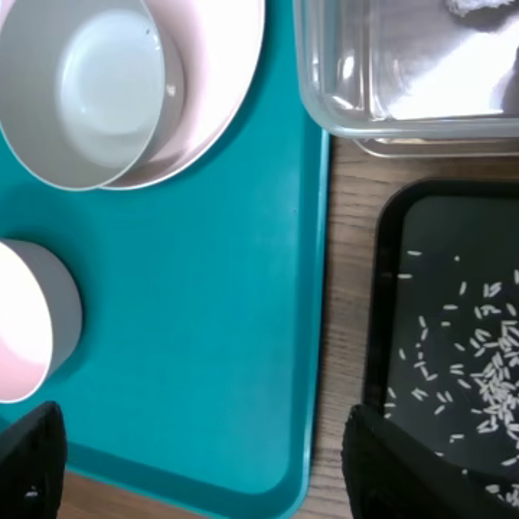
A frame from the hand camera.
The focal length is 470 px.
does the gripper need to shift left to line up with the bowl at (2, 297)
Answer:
yes
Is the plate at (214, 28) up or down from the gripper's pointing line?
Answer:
up
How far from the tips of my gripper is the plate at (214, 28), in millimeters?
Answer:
approx. 231 millimeters
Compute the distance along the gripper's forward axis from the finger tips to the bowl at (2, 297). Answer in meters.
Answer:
approx. 0.244 meters
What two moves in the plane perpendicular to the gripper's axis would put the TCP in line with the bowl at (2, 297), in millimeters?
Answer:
157 millimeters left, then 108 millimeters down
